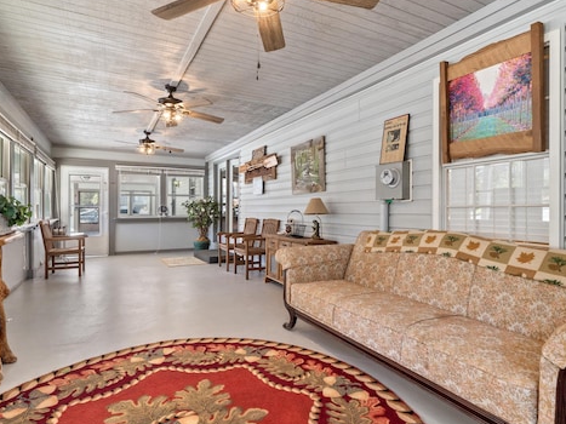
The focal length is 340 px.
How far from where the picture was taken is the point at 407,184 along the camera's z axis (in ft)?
11.1

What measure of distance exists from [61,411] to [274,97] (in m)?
4.13

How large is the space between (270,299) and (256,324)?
2.97 feet

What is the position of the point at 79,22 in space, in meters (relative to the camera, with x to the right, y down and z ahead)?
(-1.70, -1.58, 2.81)

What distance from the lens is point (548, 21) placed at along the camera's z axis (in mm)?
2355

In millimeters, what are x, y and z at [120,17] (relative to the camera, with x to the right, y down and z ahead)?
(-1326, -1587, 2756)

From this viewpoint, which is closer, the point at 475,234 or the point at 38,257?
the point at 475,234

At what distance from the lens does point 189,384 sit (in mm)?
2186

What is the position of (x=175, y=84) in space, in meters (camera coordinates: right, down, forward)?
(-1.34, -1.58, 4.18)

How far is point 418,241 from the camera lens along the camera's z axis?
288 cm

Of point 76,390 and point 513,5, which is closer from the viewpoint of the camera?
point 76,390

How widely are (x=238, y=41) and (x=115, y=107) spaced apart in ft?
9.44

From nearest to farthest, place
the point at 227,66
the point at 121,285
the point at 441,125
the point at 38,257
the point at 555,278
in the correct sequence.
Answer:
the point at 555,278 < the point at 441,125 < the point at 227,66 < the point at 121,285 < the point at 38,257

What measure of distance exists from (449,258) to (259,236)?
139 inches

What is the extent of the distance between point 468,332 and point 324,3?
2.48 metres

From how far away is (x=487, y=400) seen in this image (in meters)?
1.54

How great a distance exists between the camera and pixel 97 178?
864 cm

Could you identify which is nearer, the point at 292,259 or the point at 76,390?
the point at 76,390

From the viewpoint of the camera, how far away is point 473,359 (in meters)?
1.63

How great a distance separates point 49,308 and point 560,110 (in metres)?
5.13

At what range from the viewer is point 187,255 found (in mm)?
8645

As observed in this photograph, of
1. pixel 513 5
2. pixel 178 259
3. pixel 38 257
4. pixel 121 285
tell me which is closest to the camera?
pixel 513 5

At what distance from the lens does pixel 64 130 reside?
6594mm
